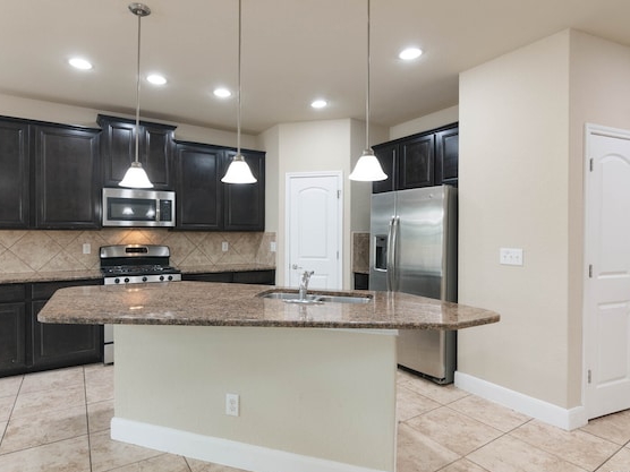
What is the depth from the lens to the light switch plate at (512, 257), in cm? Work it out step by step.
Opposite edges: (499, 256), (523, 256)
Physical size across the view ≈ 18.5 cm
Size in pixels = 523 - 499 = 24 px
Focal length ≈ 390 px
Distance = focal length × physical size / size in pixels = 390 × 18.5 / 24 = 300.6 cm
